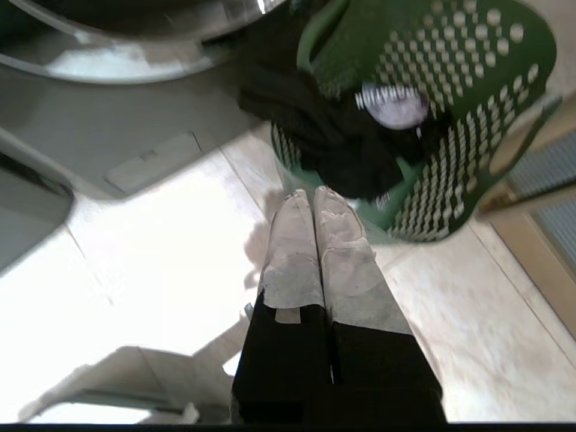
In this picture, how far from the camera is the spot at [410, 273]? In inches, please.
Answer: From where the picture was taken, the spot at [410, 273] is about 28.9 in away.
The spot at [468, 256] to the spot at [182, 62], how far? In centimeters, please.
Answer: The spot at [468, 256] and the spot at [182, 62] are 61.3 cm apart.
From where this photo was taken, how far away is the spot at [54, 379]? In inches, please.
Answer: The z-distance from the camera to the spot at [54, 379] is 27.6 in.
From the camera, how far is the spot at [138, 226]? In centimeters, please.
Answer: Measured from the camera, the spot at [138, 226] is 74.4 cm away.
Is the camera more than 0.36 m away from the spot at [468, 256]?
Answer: Yep
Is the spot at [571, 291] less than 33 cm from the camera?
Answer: Nope
